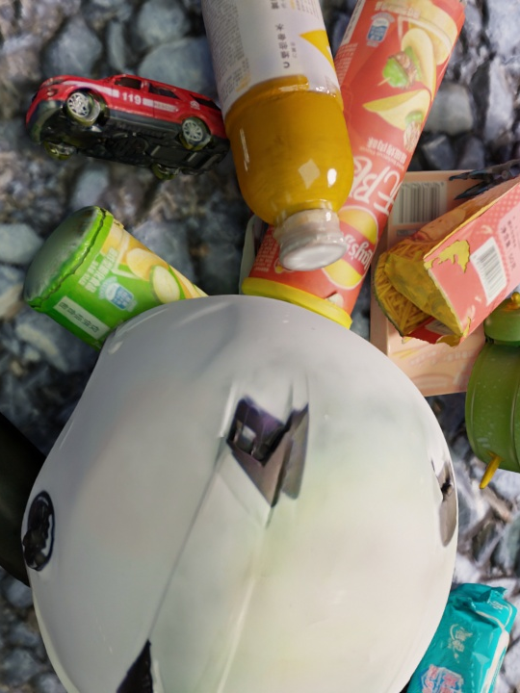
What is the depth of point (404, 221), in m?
0.606
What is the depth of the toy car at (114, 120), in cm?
51.6
